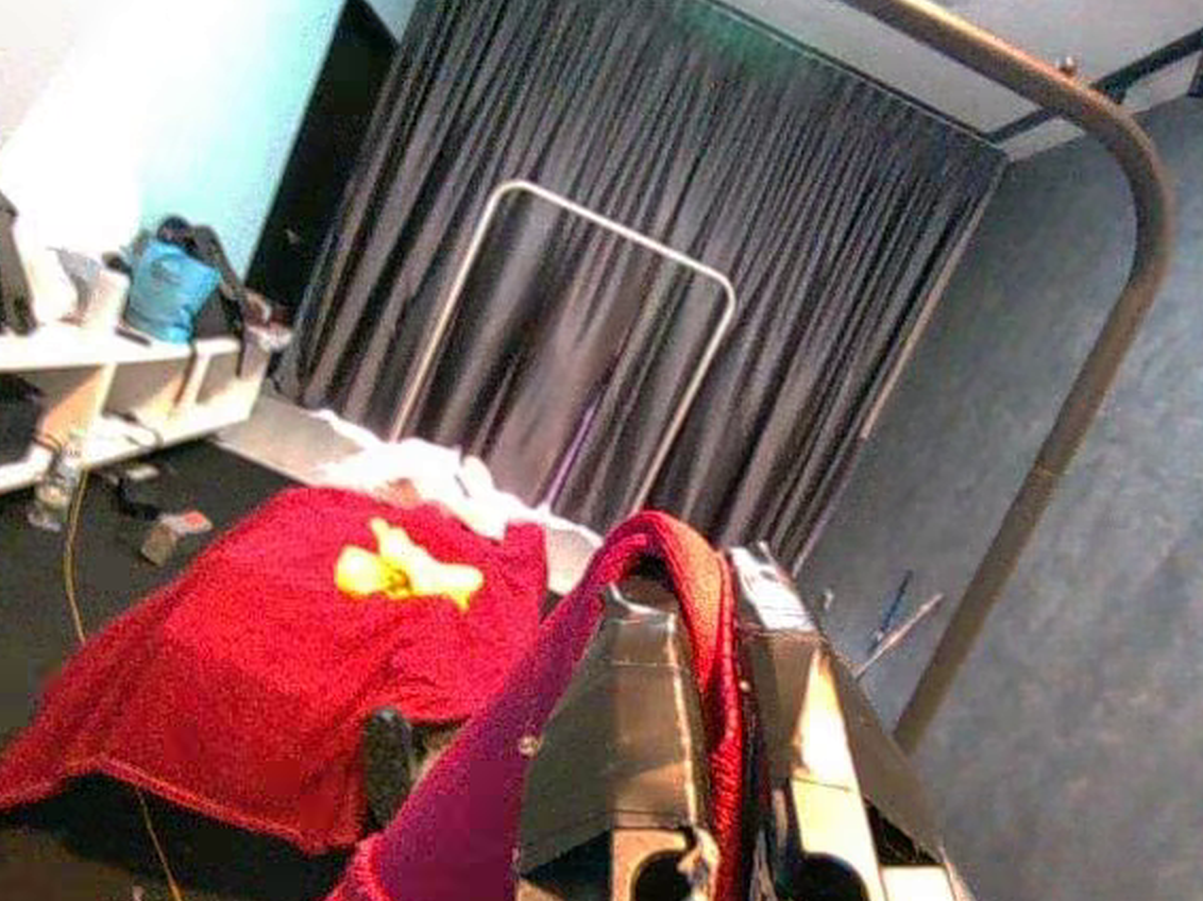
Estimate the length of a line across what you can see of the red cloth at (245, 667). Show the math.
Actual span ≈ 40.8 cm
Endpoints: (164, 591), (360, 776)
Apparent span = √((360 - 164)² + (776 - 591)²) = 270 px
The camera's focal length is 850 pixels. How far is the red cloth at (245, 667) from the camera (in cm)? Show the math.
Depth = focal length · actual span / apparent span = 850 · 40.8 / 270 = 128.4 cm
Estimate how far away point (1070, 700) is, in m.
2.082
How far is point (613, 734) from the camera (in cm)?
6.9
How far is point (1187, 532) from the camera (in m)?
1.935
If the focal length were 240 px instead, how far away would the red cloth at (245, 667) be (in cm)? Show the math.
Depth = focal length · actual span / apparent span = 240 · 40.8 / 270 = 36.3 cm
